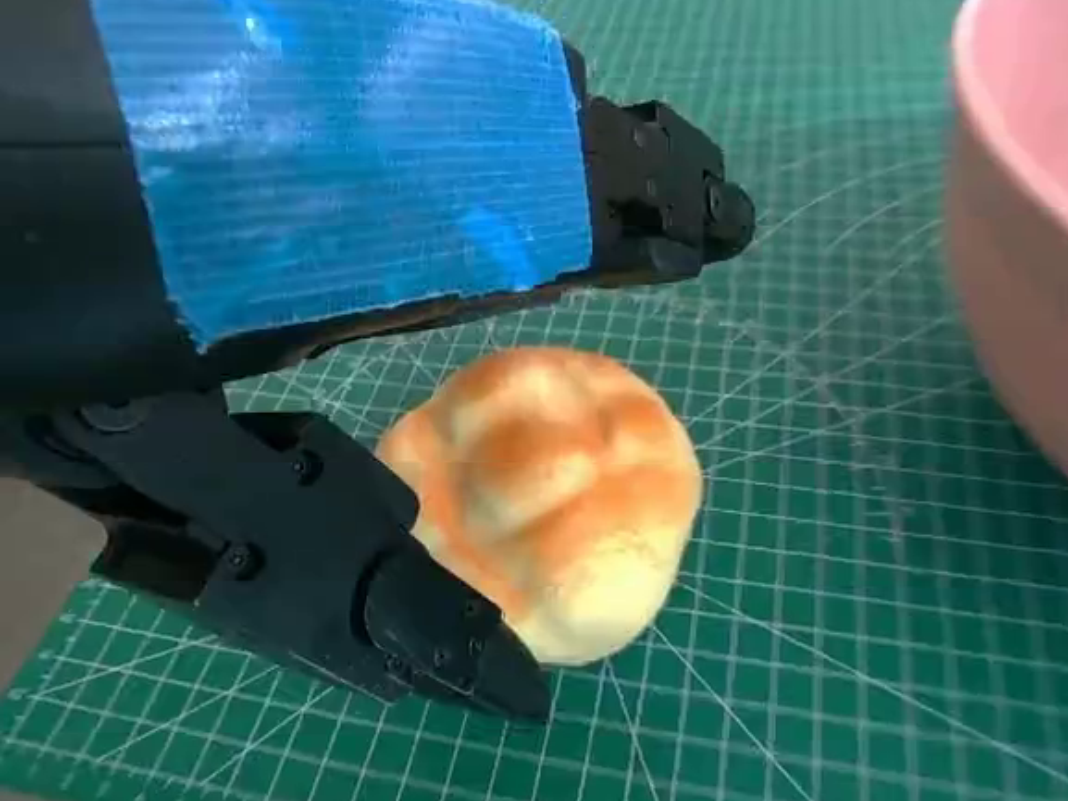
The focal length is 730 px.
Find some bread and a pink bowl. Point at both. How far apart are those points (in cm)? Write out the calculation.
Bread: at (552, 472), depth ≈ 13.6 cm
Pink bowl: at (1067, 148), depth ≈ 18.6 cm
Gap across the image ≈ 15.3 cm
Depth gap = 18.6 - 13.6 = 5.0 cm
Total distance = √(gap across the image² + depth gap²) = √(15.3² + 5.0²) = 16.1 cm
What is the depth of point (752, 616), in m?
0.170
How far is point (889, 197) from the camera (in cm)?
25.9
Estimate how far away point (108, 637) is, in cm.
18.0
